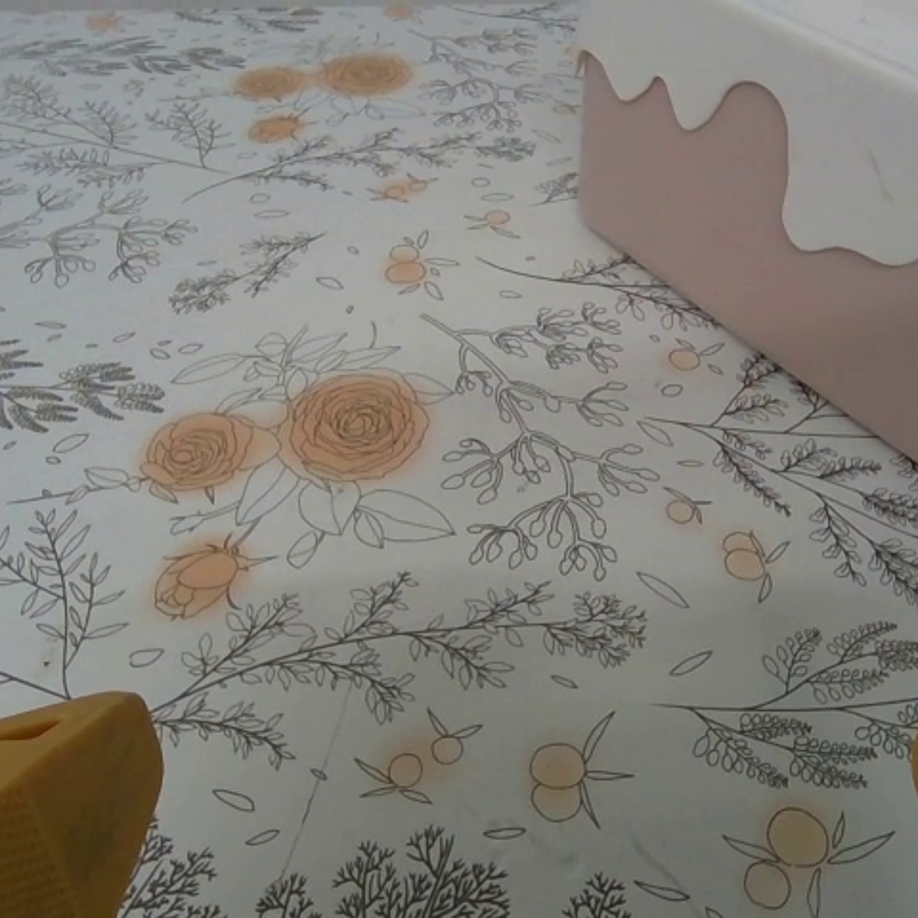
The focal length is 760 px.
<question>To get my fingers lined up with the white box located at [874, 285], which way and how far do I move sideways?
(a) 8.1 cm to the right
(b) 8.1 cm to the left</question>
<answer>a</answer>
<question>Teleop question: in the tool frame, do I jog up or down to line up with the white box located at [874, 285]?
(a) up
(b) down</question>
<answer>a</answer>
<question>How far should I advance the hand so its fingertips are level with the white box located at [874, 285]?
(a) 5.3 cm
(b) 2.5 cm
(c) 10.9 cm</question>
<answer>c</answer>
